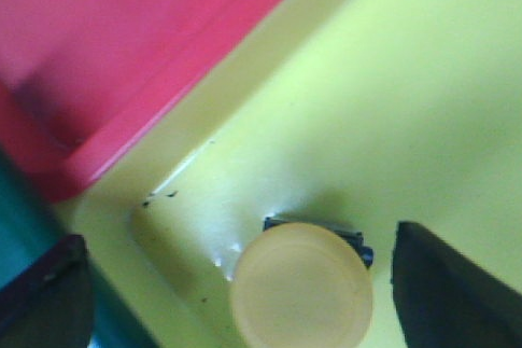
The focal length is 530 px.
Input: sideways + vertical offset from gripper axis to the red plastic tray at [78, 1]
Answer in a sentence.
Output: To center the red plastic tray at [78, 1] on the tool axis, the gripper moves 7.8 cm to the left and 3.7 cm up.
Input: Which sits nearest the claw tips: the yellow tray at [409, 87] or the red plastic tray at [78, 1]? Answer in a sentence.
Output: From the fingertips, the nearer of the yellow tray at [409, 87] and the red plastic tray at [78, 1] is the yellow tray.
